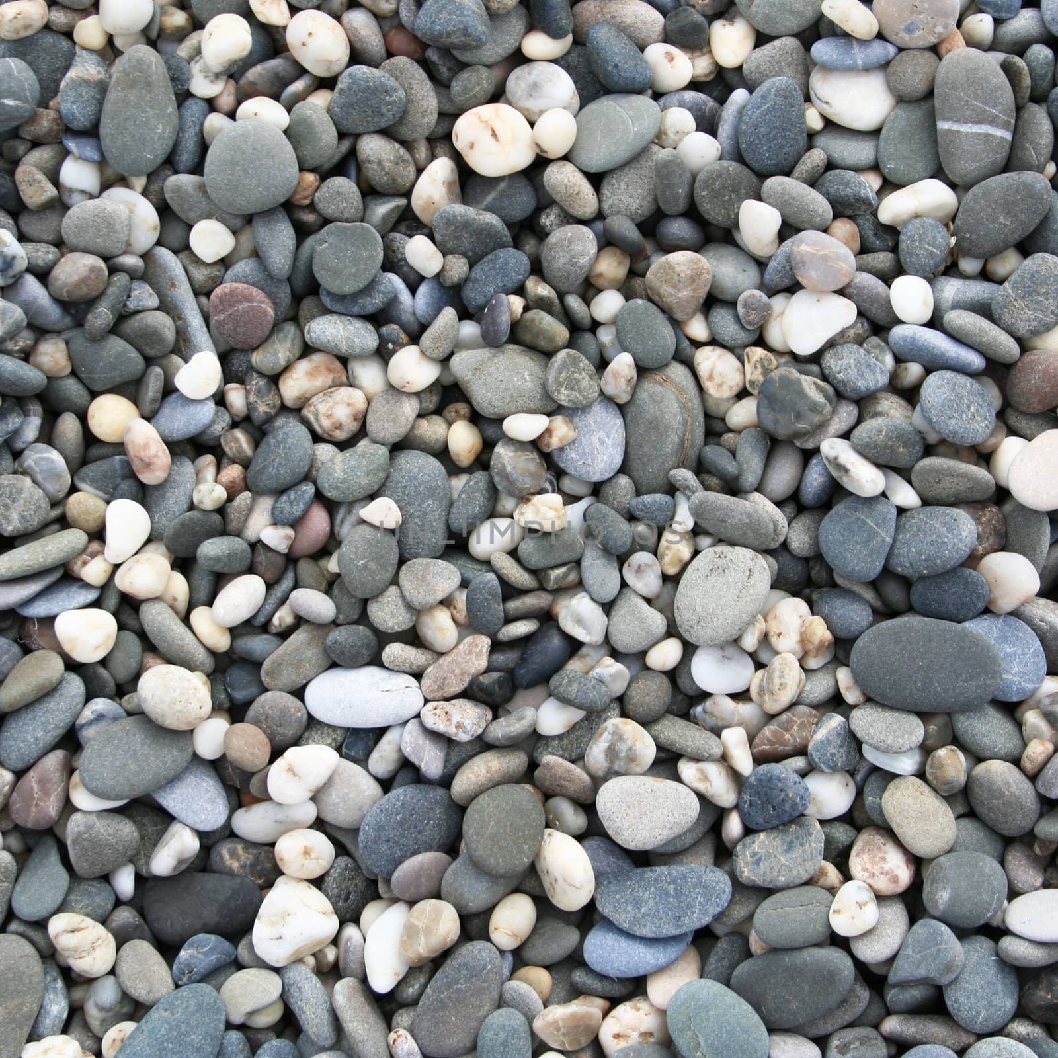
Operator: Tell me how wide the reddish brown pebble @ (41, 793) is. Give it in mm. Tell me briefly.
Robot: Something like 16 millimetres.
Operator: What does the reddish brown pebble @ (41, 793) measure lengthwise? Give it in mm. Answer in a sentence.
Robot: That's around 26 millimetres.
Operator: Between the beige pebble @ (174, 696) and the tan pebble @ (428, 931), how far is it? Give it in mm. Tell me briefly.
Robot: Best guess: 104 millimetres.
